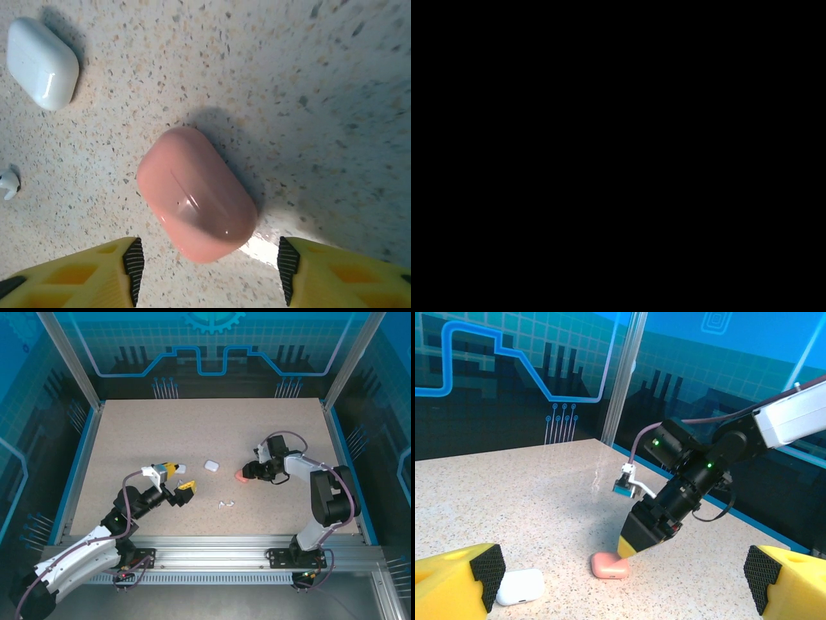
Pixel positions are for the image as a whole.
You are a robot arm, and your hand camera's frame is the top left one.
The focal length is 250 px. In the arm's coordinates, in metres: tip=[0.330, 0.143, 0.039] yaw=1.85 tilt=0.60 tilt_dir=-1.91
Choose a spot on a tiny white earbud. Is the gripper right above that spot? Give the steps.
Tiny white earbud: pixel (7, 183)
Going straight down, the gripper lands at: (219, 241)
Error right in the image ≈ -0.219 m
Error up in the image ≈ -0.003 m
Image right, in the arm's axes = (cos(yaw), sin(yaw)) = (cos(1.85), sin(1.85)) = (-0.276, 0.961)
Image up, in the arm's axes = (-sin(yaw), cos(yaw)) = (-0.961, -0.276)
Move = error right · image right + error up · image up = -0.219 · (-0.276, 0.961) + (-0.003) · (-0.961, -0.276) = (0.063, -0.210) m
Target = tip + move = (0.330, 0.143) + (0.063, -0.210) = (0.393, -0.067) m
Distance to move = √(0.063² + (-0.210)²) = 0.219 m
Lined up (within 0.02 m)? 0.219 ≥ 0.02, so no
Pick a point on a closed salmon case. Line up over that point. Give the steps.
Closed salmon case: pixel (196, 193)
Going straight down, the gripper lands at: (219, 241)
Error right in the image ≈ -0.010 m
Error up in the image ≈ 0.019 m
Image right, in the arm's axes = (cos(yaw), sin(yaw)) = (cos(1.85), sin(1.85)) = (-0.276, 0.961)
Image up, in the arm's axes = (-sin(yaw), cos(yaw)) = (-0.961, -0.276)
Move = error right · image right + error up · image up = -0.010 · (-0.276, 0.961) + 0.019 · (-0.961, -0.276) = (-0.015, -0.015) m
Target = tip + move = (0.330, 0.143) + (-0.015, -0.015) = (0.315, 0.128) m
Distance to move = √((-0.015)² + (-0.015)²) = 0.021 m
Lined up to begin with (within 0.02 m)? 0.021 ≥ 0.02, so no
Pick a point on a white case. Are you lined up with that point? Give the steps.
White case: pixel (42, 62)
Going straight down, the gripper lands at: (219, 241)
Error right in the image ≈ -0.115 m
Error up in the image ≈ 0.084 m
Image right, in the arm's axes = (cos(yaw), sin(yaw)) = (cos(1.85), sin(1.85)) = (-0.276, 0.961)
Image up, in the arm's axes = (-sin(yaw), cos(yaw)) = (-0.961, -0.276)
Move = error right · image right + error up · image up = -0.115 · (-0.276, 0.961) + 0.084 · (-0.961, -0.276) = (-0.049, -0.134) m
Target = tip + move = (0.330, 0.143) + (-0.049, -0.134) = (0.281, 0.009) m
Distance to move = √((-0.049)² + (-0.134)²) = 0.143 m
Lined up (within 0.02 m)? 0.143 ≥ 0.02, so no
